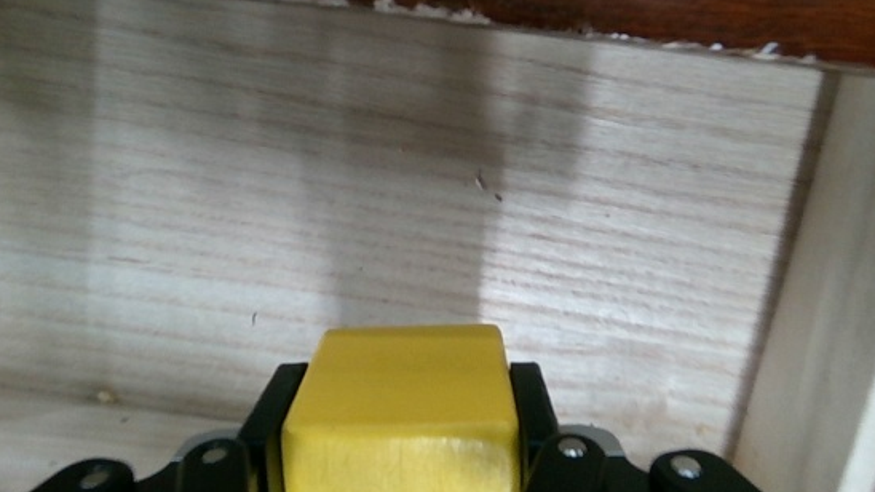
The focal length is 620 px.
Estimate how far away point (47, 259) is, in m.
0.215
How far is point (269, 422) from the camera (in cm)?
12.8
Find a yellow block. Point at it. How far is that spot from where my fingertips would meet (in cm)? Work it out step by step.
Where the fingertips would meet: at (408, 392), depth ≈ 16.4 cm
Yellow block: at (401, 435), depth ≈ 12.7 cm
Ahead = object depth - fingertip depth = 12.7 - 16.4 = -3.7 cm
Right of the fingertips ≈ 0.1 cm
Down from the fingertips ≈ -0.4 cm
Straight-line distance = √(ahead² + right² + down²) = √((-3.7)² + 0.1² + (-0.4)²) = 3.7 cm
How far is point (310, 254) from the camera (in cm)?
21.5
